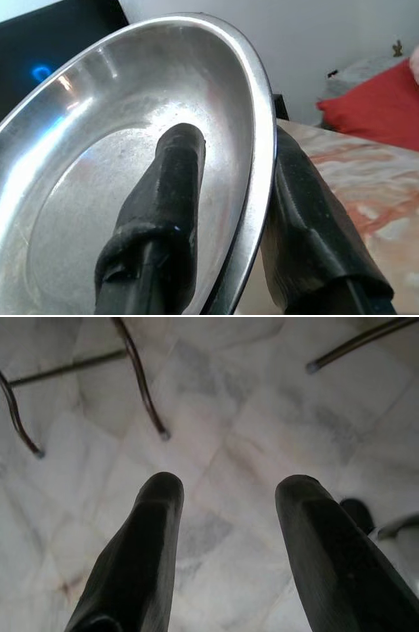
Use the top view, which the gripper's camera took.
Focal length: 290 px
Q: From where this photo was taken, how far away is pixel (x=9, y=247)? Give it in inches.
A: Roughly 6.6 inches.
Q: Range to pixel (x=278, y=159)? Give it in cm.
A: That's 7.3 centimeters.
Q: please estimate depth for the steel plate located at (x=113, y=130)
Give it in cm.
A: Depth: 17.8 centimeters.
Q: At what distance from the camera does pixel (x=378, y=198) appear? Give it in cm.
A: Pixel (x=378, y=198) sits about 29.2 centimeters away.
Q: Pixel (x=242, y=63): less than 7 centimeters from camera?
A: no
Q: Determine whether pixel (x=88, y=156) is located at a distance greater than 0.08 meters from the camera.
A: yes
